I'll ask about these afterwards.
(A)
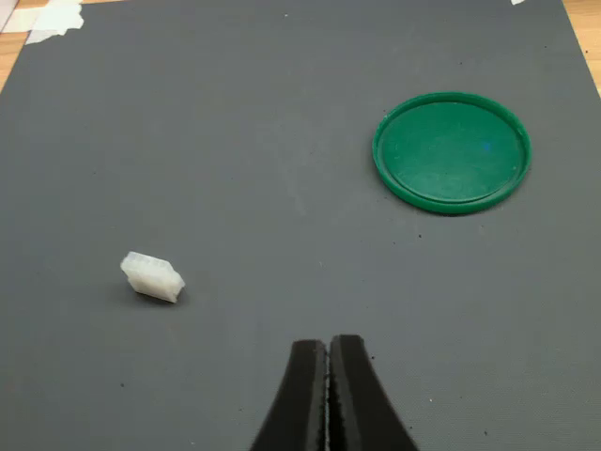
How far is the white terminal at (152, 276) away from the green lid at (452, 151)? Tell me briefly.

Somewhere around 7.1in.

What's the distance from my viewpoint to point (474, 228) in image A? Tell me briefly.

Point (474, 228) in image A sits about 11.8in away.

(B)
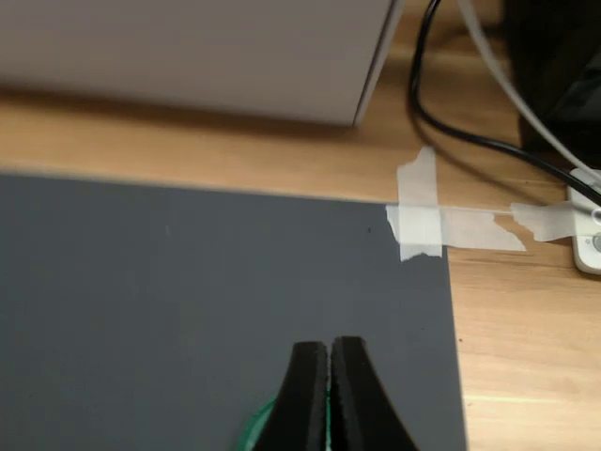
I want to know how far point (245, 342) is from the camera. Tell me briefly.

Its depth is about 14.5in.

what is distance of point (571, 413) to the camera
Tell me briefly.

Somewhere near 14.0in.

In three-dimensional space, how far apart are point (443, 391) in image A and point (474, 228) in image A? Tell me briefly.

3.5in

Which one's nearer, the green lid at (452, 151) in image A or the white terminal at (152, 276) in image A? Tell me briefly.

It's the white terminal.

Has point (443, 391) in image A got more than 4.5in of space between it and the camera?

Yes

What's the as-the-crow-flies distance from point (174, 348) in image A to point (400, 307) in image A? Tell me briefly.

Around 4.5in, point to point.

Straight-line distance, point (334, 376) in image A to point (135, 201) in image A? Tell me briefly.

Close to 8.6in.

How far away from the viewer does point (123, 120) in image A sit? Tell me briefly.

About 15.2in from the camera.

